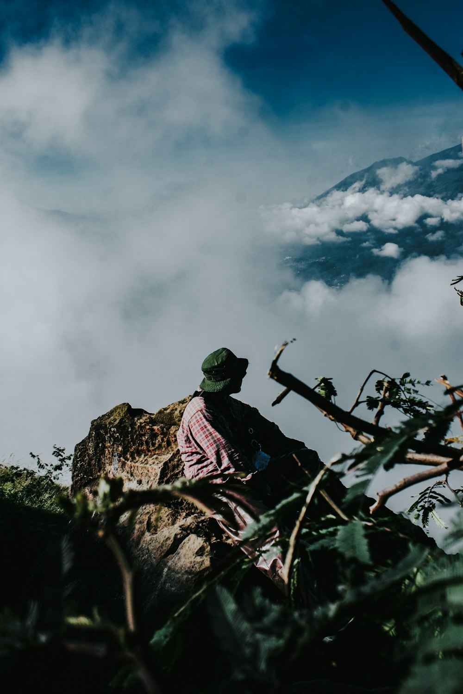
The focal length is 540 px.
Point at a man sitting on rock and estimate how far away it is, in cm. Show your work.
Pixel: (243, 453)
Endpoints: (204, 359), (306, 603)
Size in pixels = √((306 − 204)² + (603 − 359)²) = 264 px
Actual size ≈ 134.8 cm
Depth = focal length × actual size ÷ size in pixels = 540 × 134.8 ÷ 264 = 275.7 cm
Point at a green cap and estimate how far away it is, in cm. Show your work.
Pixel: (222, 370)
Endpoints: (199, 387), (246, 359)
Size in pixels = √((246 − 199)² + (387 − 359)²) = 55 px
Actual size ≈ 29.3 cm
Depth = focal length × actual size ÷ size in pixels = 540 × 29.3 ÷ 55 = 287.7 cm
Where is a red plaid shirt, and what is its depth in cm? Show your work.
Pixel: (212, 440)
Endpoints: (200, 396), (222, 482)
Size in pixels = √((222 − 200)² + (482 − 396)²) = 89 px
Actual size ≈ 44.0 cm
Depth = focal length × actual size ÷ size in pixels = 540 × 44.0 ÷ 89 = 267.0 cm
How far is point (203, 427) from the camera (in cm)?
265.6
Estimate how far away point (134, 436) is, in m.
3.447
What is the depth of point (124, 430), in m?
3.510
